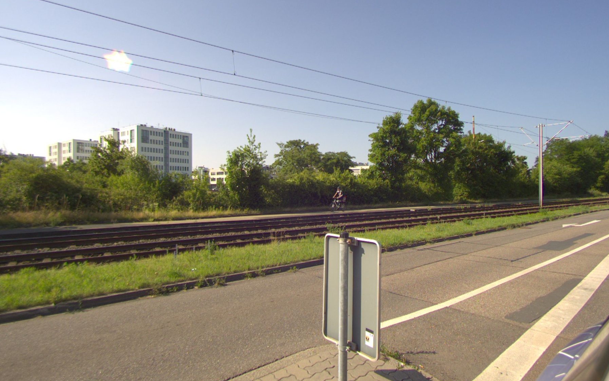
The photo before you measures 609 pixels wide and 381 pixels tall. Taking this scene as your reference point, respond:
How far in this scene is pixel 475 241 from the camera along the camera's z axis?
1036 centimetres

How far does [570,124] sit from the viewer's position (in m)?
29.3

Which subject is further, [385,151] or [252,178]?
[385,151]

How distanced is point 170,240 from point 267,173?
1600cm

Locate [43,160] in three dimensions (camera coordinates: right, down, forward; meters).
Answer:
(-15.09, -1.68, 19.23)

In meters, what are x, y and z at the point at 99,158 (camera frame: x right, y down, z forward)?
(-21.65, -3.26, 35.08)

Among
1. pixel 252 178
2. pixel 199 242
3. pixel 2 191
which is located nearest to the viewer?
pixel 199 242

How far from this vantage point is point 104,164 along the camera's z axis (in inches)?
1372

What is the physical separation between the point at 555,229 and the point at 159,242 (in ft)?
47.9

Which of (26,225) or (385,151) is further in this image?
(385,151)

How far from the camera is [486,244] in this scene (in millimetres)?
9853

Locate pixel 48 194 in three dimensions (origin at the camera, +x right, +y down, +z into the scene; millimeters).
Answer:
(-13940, 233, 18117)

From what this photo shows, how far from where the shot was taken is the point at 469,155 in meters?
39.4

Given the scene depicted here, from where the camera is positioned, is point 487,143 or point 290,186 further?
point 487,143

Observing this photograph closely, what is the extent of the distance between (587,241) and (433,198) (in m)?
29.4

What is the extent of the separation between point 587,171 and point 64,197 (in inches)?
3443

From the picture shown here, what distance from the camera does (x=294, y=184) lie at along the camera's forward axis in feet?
89.0

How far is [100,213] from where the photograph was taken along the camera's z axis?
1858 centimetres

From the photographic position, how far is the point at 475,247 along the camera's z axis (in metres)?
9.23

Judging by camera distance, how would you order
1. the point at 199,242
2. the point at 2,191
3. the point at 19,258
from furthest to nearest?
the point at 2,191, the point at 199,242, the point at 19,258

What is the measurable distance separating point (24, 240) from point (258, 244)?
7.94 metres

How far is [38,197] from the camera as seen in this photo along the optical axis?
17866mm

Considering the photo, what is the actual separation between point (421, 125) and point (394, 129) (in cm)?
996
